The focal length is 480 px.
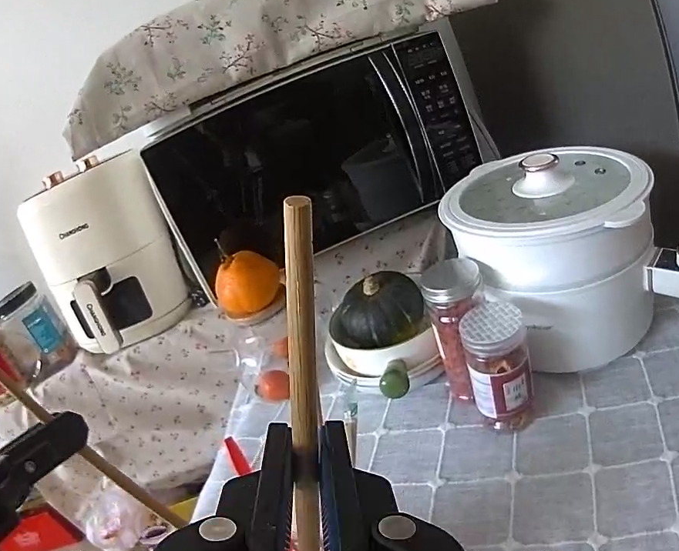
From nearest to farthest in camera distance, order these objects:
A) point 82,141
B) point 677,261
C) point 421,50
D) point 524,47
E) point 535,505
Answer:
point 535,505, point 677,261, point 82,141, point 421,50, point 524,47

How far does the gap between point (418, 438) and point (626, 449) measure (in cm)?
20.9

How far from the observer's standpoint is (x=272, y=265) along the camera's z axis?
21.98 inches

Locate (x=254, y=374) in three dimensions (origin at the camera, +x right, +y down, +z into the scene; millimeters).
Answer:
(-109, 128, 600)

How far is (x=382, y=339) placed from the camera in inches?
20.39

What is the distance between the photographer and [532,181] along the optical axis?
17.50 inches

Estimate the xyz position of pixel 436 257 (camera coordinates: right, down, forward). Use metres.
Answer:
(0.154, -0.030, 0.744)

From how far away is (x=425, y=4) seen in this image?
0.549 metres

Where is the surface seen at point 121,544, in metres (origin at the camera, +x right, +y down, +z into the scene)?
(-0.361, 0.445, 0.638)

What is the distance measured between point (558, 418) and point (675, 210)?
35.1cm

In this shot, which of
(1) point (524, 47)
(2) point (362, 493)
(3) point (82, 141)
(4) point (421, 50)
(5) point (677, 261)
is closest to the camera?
(2) point (362, 493)

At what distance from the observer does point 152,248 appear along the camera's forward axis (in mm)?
696

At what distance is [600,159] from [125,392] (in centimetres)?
75.5

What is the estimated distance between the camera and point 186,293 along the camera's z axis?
74.7 cm

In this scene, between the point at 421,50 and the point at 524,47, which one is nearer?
the point at 421,50

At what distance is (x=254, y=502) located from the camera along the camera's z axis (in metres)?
0.085

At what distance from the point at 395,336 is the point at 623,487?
287 mm

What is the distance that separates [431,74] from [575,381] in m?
0.436

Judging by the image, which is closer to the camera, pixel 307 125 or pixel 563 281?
pixel 563 281

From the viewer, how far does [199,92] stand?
0.534m

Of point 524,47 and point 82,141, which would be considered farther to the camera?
point 524,47

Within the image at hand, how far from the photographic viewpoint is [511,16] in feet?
2.203

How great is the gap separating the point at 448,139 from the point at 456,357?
1.117 ft
